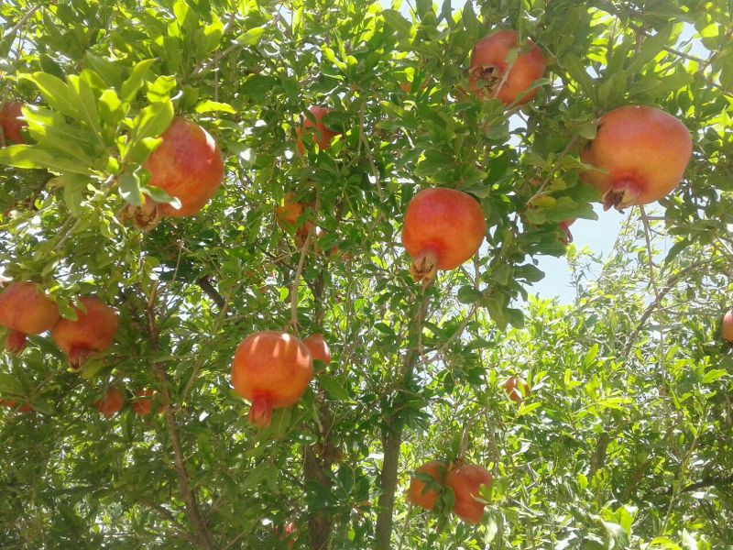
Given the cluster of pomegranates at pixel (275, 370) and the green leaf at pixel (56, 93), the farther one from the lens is the cluster of pomegranates.
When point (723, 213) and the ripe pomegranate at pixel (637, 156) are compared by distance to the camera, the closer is the ripe pomegranate at pixel (637, 156).
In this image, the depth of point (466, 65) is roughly 0.828 m.
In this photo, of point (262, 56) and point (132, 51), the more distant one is point (262, 56).
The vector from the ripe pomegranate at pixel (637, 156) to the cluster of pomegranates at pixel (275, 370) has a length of 0.355 m.
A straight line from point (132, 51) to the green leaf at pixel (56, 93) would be 0.173 m long.
